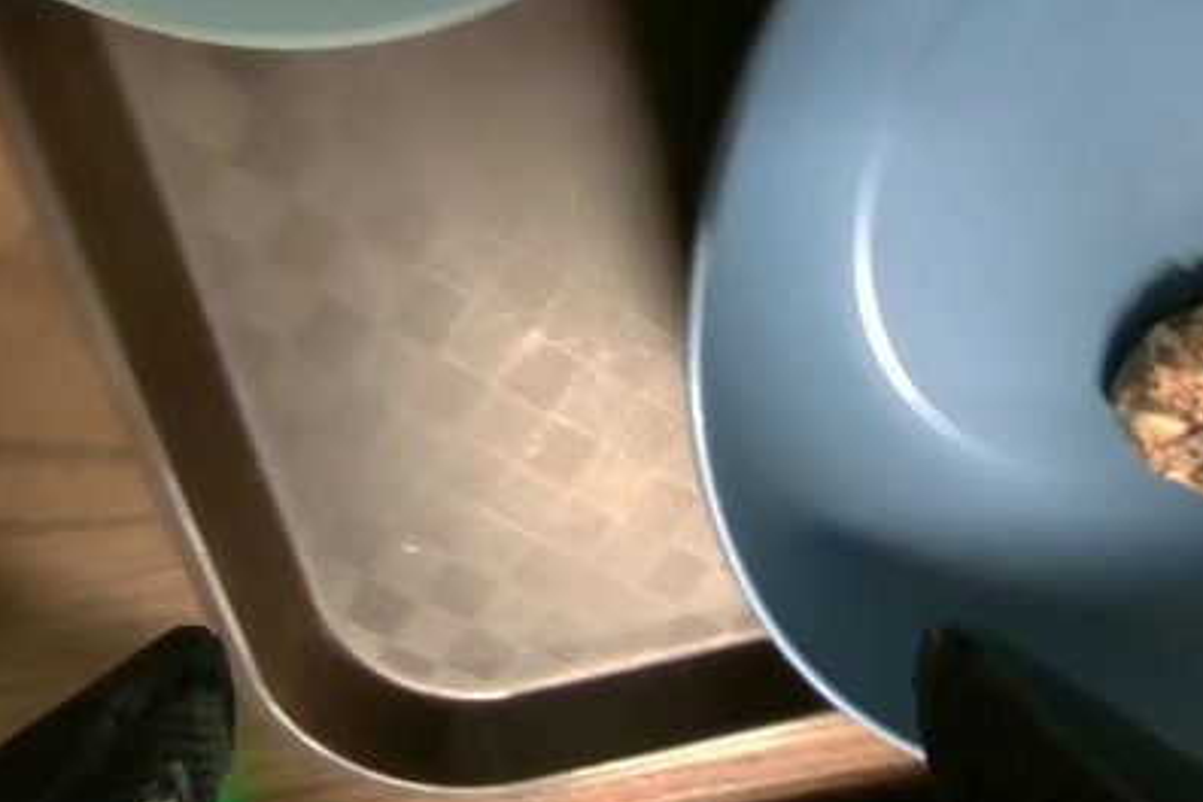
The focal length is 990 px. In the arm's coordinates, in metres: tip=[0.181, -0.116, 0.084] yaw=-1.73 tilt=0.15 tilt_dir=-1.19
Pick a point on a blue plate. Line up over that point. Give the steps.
Blue plate: at (1161, 7)
Going straight down, the gripper lands at: (507, 323)
Offset right in the image ≈ 0.116 m
Offset up in the image ≈ 0.055 m
Image right, in the arm's axes = (cos(yaw), sin(yaw)) = (cos(-1.73), sin(-1.73)) = (-0.159, -0.987)
Image up, in the arm's axes = (-sin(yaw), cos(yaw)) = (0.987, -0.159)
Move = offset right × image right + offset up × image up = 0.116 × (-0.159, -0.987) + 0.055 × (0.987, -0.159) = (0.036, -0.123) m
New position = tip + move = (0.181, -0.116) + (0.036, -0.123) = (0.217, -0.239) m
Length of the move = √(0.036² + (-0.123)²) = 0.128 m
Lined up before moving (within 0.02 m)? 0.128 ≥ 0.02, so no
